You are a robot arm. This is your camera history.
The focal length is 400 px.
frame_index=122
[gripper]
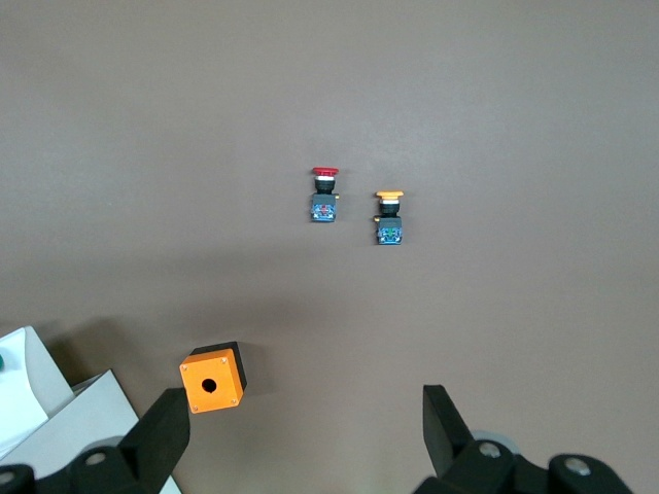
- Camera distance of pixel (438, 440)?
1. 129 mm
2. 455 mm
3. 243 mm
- 1
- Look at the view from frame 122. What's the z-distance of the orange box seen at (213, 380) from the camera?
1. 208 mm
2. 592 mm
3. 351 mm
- 2
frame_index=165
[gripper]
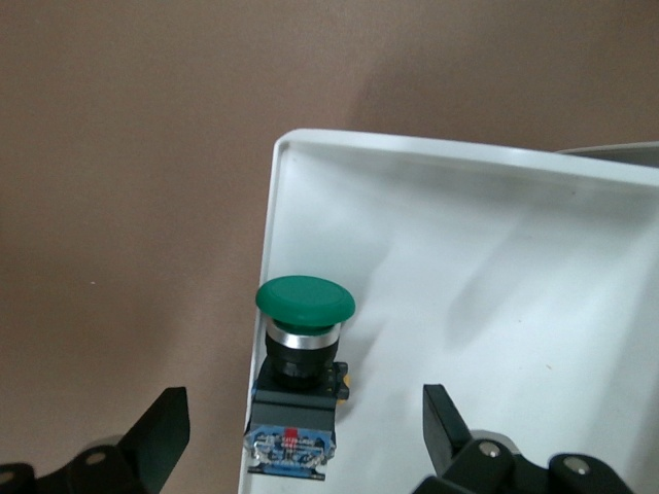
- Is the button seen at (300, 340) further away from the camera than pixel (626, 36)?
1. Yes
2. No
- 2
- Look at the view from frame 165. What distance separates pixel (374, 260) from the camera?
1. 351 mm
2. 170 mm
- 2
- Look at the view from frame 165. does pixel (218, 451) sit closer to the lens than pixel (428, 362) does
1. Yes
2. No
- 2
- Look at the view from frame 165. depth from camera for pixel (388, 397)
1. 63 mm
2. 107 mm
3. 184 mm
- 3
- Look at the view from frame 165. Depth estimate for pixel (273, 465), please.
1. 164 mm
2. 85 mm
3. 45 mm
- 1
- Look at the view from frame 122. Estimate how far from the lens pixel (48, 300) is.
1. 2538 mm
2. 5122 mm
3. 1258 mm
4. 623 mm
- 4
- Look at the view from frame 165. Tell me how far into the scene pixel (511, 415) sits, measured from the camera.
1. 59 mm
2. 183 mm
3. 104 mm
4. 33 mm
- 2
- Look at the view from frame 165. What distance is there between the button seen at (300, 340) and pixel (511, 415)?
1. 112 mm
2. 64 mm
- 1
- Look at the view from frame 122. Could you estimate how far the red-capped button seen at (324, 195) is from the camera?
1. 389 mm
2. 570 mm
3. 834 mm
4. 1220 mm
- 2
